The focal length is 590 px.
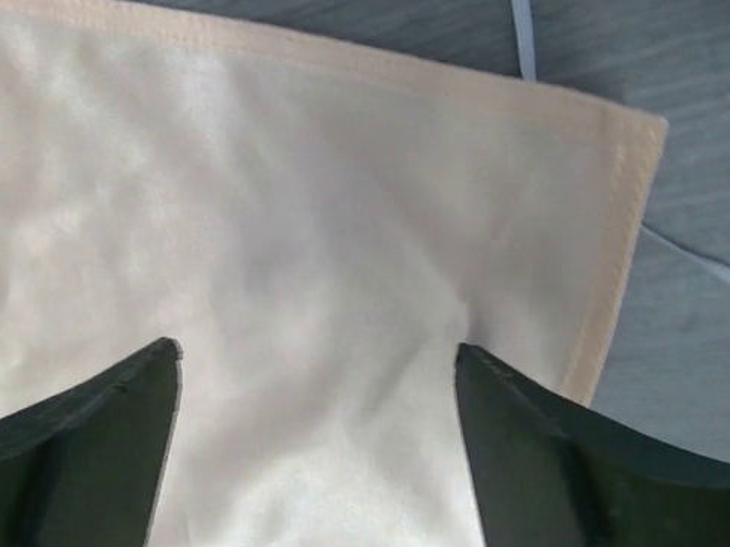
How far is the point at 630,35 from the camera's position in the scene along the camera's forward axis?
12.7cm

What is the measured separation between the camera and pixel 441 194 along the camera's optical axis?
0.147m

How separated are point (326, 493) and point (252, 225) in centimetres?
9.0

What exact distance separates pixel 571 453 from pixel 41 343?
17.8cm

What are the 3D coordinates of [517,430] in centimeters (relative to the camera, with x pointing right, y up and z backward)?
(2.7, -2.8, -10.4)

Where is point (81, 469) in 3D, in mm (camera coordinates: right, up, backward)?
(-45, -31, -88)

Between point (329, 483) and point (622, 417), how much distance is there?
89mm

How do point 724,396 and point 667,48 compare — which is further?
point 724,396

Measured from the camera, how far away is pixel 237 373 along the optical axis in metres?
0.179

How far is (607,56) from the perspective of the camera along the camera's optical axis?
12.9 centimetres

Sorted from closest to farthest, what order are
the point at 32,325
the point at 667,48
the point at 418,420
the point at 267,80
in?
the point at 667,48
the point at 267,80
the point at 418,420
the point at 32,325

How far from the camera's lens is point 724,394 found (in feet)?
0.484

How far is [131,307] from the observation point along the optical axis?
180mm

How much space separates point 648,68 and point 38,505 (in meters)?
0.138

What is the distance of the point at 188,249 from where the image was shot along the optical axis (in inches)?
6.62

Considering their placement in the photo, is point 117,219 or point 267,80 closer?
point 267,80

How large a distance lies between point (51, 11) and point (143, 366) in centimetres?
10.3

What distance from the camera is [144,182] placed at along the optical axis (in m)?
0.164

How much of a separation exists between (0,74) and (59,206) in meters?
0.040

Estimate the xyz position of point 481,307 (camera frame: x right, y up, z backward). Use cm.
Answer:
(3.0, -0.9, -15.4)

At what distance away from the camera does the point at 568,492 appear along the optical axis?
0.271ft

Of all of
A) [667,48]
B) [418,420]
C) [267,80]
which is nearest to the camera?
[667,48]

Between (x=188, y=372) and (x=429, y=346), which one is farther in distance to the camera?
(x=188, y=372)
